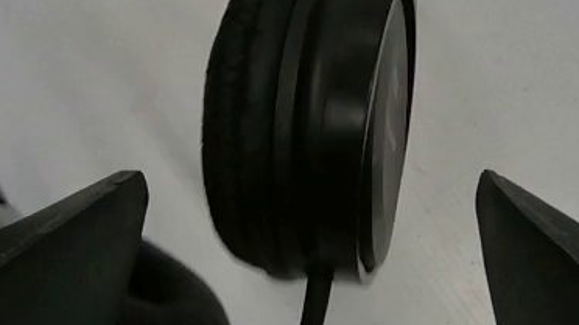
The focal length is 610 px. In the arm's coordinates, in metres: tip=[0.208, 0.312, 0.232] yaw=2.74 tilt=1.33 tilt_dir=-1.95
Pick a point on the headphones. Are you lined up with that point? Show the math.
Headphones: at (308, 94)
Spot straight below the gripper: (309, 187)
Error right in the image ≈ 0.004 m
Error up in the image ≈ 0.007 m
Image right, in the arm's axes = (cos(yaw), sin(yaw)) = (cos(2.74), sin(2.74)) = (-0.920, 0.391)
Image up, in the arm's axes = (-sin(yaw), cos(yaw)) = (-0.391, -0.920)
Move = error right × image right + error up × image up = 0.004 × (-0.920, 0.391) + 0.007 × (-0.391, -0.920) = (-0.006, -0.005) m
Goal = tip + move = (0.208, 0.312) + (-0.006, -0.005) = (0.202, 0.307) m
Length of the move = √((-0.006)² + (-0.005)²) = 0.008 m
Lined up (within 0.02 m)? 0.008 < 0.02, so yes
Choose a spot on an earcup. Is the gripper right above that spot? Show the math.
Earcup: at (243, 70)
Spot straight below the gripper: (309, 187)
Error right in the image ≈ -0.009 m
Error up in the image ≈ 0.011 m
Image right, in the arm's axes = (cos(yaw), sin(yaw)) = (cos(2.74), sin(2.74)) = (-0.920, 0.391)
Image up, in the arm's axes = (-sin(yaw), cos(yaw)) = (-0.391, -0.920)
Move = error right × image right + error up × image up = -0.009 × (-0.920, 0.391) + 0.011 × (-0.391, -0.920) = (0.004, -0.014) m
Goal = tip + move = (0.208, 0.312) + (0.004, -0.014) = (0.212, 0.298) m
Length of the move = √(0.004² + (-0.014)²) = 0.015 m
Lined up (within 0.02 m)? 0.015 < 0.02, so yes
